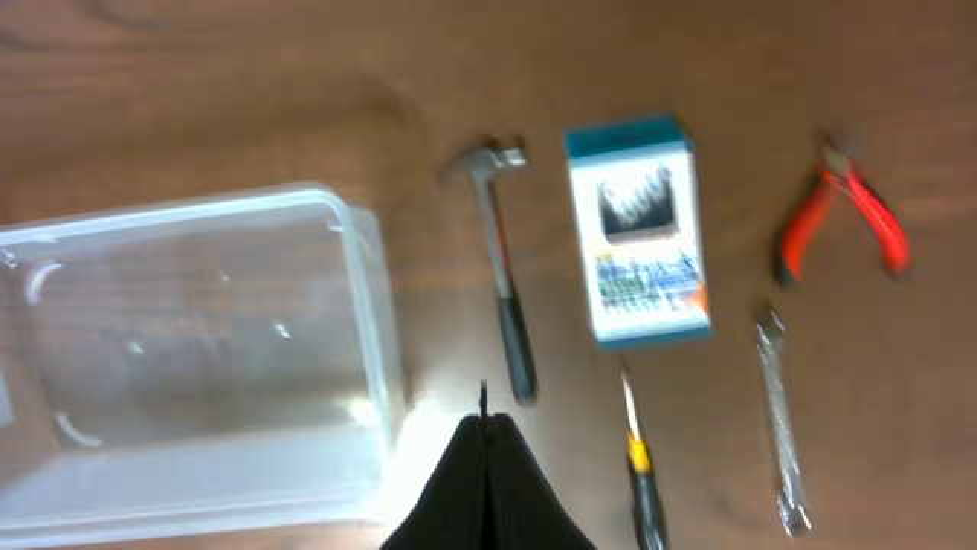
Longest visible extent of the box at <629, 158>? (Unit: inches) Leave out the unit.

5.9

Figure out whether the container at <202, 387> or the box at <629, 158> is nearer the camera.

box

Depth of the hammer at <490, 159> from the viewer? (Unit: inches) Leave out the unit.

13.1

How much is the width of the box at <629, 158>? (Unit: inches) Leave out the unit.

3.0

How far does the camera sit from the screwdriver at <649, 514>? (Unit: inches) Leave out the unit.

13.9

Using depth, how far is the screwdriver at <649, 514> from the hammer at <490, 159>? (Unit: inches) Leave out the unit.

10.8

